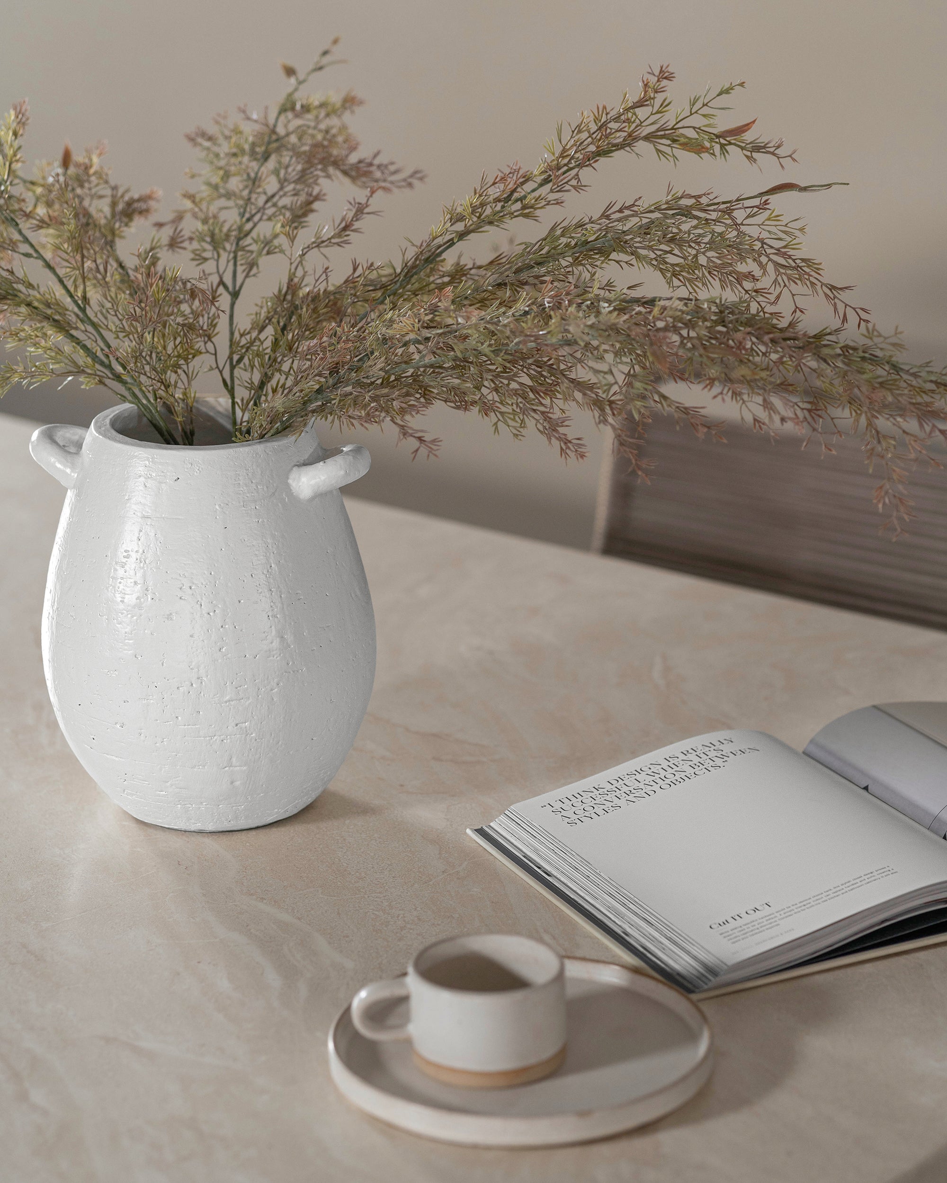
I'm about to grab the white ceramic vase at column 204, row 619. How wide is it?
about 23.7 centimetres
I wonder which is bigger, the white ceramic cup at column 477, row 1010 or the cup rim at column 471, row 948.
the white ceramic cup
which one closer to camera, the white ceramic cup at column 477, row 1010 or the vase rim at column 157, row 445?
the white ceramic cup
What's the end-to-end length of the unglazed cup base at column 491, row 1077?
about 6.4 centimetres
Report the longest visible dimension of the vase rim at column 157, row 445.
about 11.5 centimetres
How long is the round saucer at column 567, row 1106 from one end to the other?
about 16.8 centimetres
